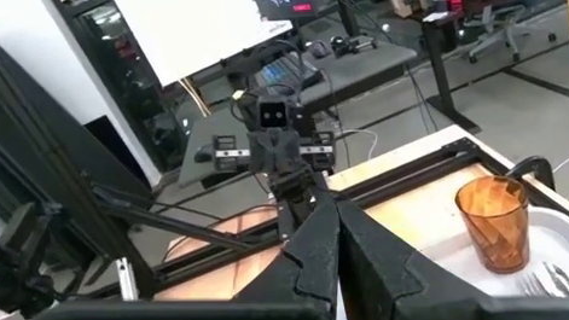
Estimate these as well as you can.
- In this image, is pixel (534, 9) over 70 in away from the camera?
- Yes
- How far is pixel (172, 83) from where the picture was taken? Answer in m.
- About 3.348 m
